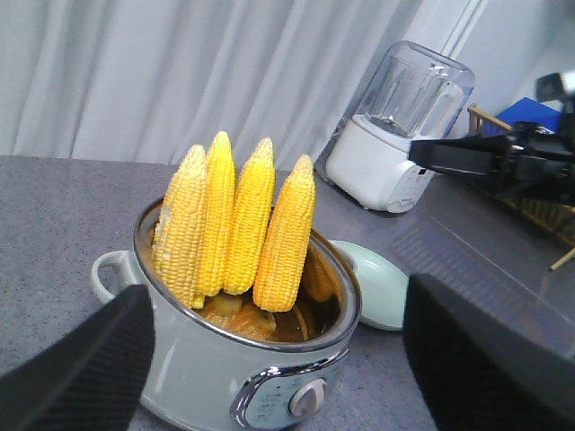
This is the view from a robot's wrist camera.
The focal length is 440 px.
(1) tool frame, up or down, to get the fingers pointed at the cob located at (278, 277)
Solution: down
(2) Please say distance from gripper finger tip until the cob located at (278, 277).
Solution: 378 millimetres
